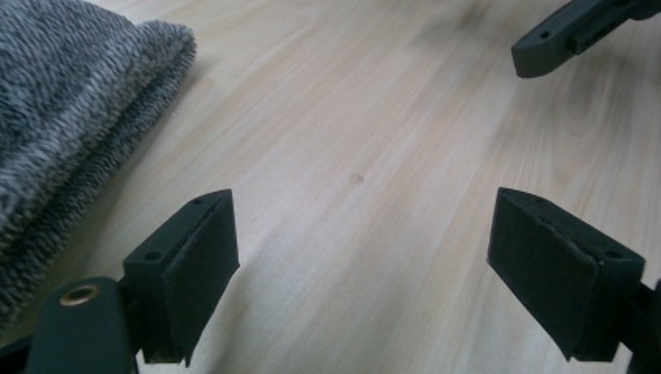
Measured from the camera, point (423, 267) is 0.129 m away.
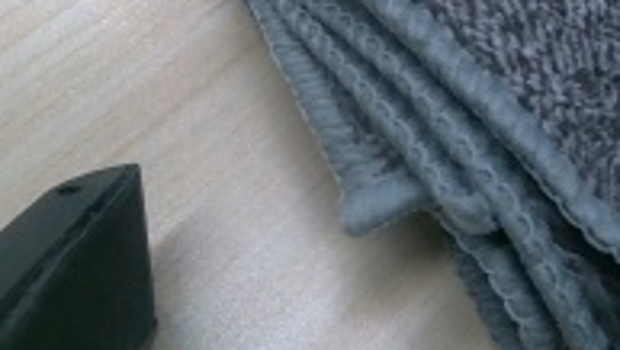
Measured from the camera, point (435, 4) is 0.089 m away.
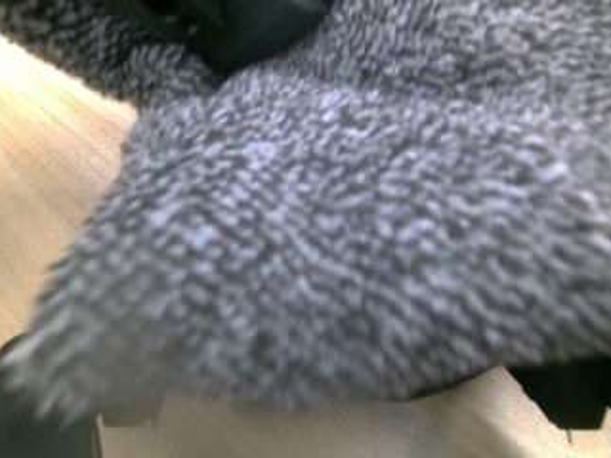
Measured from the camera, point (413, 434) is 0.092 m away.
